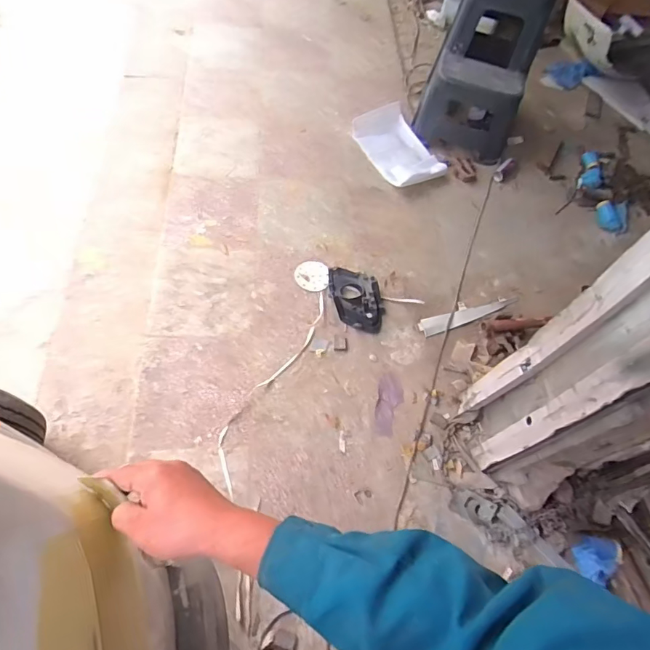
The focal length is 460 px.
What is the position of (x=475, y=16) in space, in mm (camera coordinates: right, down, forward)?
(659, -1356, 2051)

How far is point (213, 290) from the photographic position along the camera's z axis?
5.779 ft

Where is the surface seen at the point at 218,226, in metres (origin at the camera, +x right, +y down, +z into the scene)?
(-0.444, -0.410, 1.925)

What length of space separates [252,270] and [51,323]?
0.760 meters

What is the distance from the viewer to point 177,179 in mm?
2027

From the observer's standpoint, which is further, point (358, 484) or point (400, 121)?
point (400, 121)

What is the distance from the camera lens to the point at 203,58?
2.438 meters

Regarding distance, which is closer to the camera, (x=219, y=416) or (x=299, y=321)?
(x=219, y=416)

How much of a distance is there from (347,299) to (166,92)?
4.830 ft

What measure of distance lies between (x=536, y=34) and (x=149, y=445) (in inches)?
89.82

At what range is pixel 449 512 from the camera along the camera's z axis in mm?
1439

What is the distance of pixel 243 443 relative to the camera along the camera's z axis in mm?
1500

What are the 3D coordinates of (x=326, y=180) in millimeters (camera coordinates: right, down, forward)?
(4, -644, 2071)

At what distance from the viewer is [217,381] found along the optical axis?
1.583 m

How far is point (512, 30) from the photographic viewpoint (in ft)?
6.774

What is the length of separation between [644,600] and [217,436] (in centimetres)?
136.2

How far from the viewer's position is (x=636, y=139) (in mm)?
2347

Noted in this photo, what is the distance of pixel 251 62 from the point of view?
2.464 meters

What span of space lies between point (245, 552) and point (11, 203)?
2.185 metres

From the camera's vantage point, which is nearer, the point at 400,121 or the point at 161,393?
the point at 161,393

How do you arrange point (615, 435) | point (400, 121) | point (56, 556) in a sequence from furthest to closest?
point (400, 121), point (615, 435), point (56, 556)

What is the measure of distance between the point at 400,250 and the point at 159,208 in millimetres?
1022

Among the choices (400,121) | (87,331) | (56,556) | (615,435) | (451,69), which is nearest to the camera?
(56,556)
